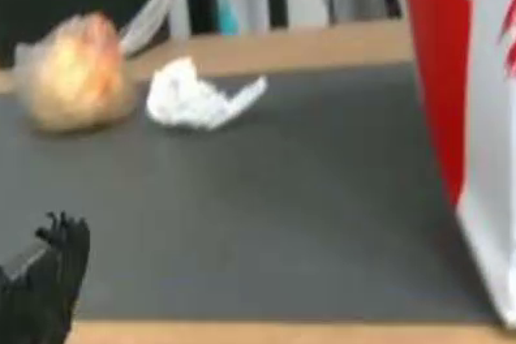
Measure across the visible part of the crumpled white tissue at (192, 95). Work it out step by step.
True span: about 8.1 cm
Opposite edges: (149, 85), (247, 109)
Apparent span = sqrt((247 - 149)^2 + (109 - 85)^2) = 101 px
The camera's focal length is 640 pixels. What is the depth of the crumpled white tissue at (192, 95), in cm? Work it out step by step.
Distance = focal length * true span / apparent span = 640 * 8.1 / 101 = 51.3 cm
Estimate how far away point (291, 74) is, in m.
0.62
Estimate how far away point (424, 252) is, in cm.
28.3
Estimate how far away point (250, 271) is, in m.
0.29
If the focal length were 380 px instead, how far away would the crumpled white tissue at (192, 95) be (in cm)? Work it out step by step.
Distance = focal length * true span / apparent span = 380 * 8.1 / 101 = 30.5 cm
